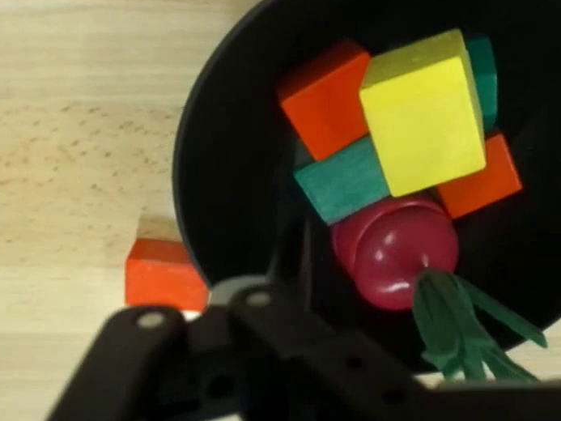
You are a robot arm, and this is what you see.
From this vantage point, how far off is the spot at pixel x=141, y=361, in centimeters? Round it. 10cm
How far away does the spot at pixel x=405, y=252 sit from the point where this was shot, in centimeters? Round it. 23cm
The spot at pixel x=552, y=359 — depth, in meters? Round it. 0.33m
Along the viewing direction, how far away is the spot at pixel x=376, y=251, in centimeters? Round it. 23cm
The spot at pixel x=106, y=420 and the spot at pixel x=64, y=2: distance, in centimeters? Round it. 20cm
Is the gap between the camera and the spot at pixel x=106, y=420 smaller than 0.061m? Nope
